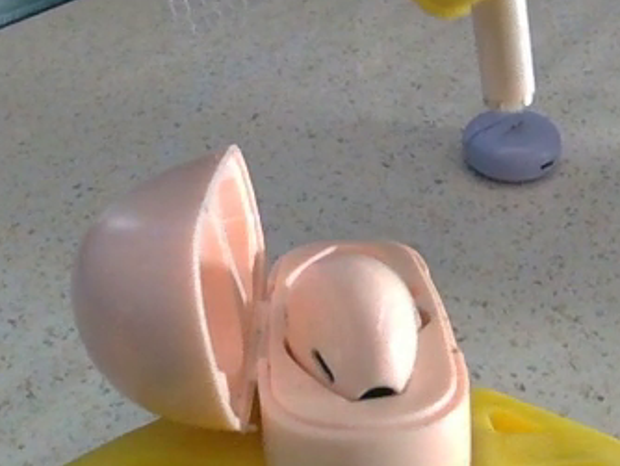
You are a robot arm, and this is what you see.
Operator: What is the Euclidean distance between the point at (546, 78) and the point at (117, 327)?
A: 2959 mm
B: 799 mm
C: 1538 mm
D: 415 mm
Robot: D
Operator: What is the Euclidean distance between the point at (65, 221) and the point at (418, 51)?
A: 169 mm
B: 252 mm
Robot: B
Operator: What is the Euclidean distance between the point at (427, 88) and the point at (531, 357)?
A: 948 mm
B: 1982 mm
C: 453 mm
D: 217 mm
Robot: D
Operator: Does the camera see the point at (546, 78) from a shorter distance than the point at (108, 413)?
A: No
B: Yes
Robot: A
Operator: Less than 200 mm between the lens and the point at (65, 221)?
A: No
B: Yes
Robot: A
